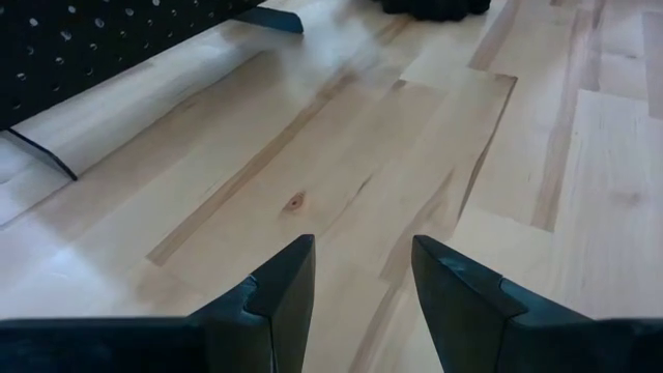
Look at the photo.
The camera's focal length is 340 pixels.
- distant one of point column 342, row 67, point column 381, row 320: Point column 342, row 67.
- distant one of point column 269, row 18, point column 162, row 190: Point column 269, row 18.
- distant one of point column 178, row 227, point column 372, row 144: Point column 372, row 144.
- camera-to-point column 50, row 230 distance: 19 centimeters.
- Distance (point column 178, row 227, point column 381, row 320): 12 centimeters.
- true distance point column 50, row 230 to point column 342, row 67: 24 centimeters.
